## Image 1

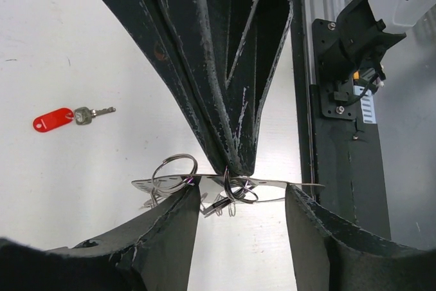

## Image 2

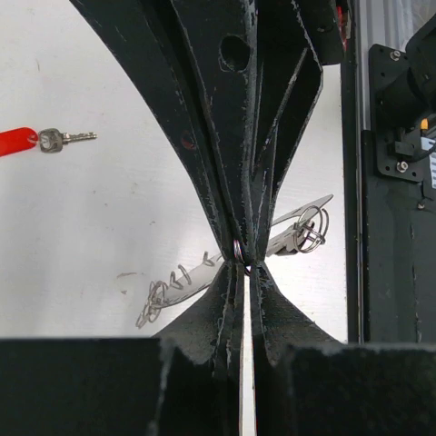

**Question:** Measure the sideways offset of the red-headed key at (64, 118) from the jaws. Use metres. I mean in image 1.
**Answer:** Left: 0.238 m

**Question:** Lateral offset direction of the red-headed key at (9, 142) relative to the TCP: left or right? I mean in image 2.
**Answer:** Left

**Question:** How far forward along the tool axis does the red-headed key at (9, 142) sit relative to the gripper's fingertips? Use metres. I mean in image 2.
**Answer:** 0.209 m

